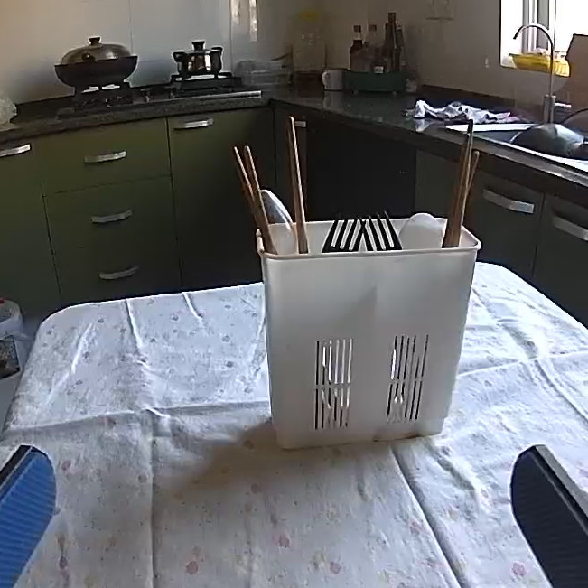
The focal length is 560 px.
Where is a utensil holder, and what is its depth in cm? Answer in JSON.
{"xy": [368, 331], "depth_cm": 36.2}
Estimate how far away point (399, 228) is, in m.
0.390
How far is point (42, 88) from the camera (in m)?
2.068
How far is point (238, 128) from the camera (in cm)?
193.8
